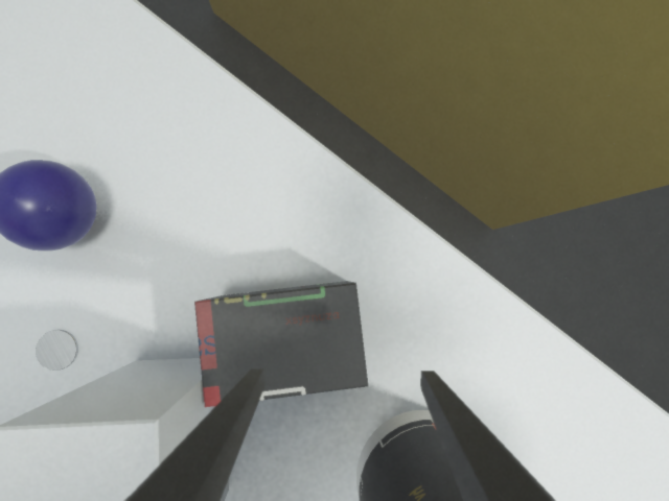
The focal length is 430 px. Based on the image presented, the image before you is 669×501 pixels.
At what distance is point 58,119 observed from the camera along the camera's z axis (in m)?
0.23

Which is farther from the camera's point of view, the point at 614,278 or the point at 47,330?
the point at 614,278

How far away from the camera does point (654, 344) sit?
3.712 ft

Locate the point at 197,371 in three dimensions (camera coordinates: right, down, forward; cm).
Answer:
(-6.1, 5.3, 19.0)

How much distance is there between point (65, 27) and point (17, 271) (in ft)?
0.43

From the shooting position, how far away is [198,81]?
0.23 m

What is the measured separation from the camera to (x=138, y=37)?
230 mm

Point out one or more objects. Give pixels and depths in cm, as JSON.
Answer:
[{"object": "coin", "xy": [56, 350], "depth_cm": 21.7}, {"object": "ball", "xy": [45, 205], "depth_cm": 18.4}, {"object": "box", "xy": [282, 340], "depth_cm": 17.3}]

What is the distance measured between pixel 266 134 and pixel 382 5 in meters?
0.53

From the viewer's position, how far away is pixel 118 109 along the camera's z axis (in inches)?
8.95

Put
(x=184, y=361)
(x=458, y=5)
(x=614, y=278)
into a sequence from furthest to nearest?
(x=614, y=278)
(x=458, y=5)
(x=184, y=361)

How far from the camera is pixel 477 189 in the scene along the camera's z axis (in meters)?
0.98

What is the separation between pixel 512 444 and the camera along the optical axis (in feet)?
0.74

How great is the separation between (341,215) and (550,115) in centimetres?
51.1

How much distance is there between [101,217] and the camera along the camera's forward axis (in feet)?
0.73

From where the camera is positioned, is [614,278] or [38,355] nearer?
[38,355]

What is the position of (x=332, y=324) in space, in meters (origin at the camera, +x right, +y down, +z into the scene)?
(-0.001, 0.030, 0.174)

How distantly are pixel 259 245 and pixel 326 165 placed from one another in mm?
56
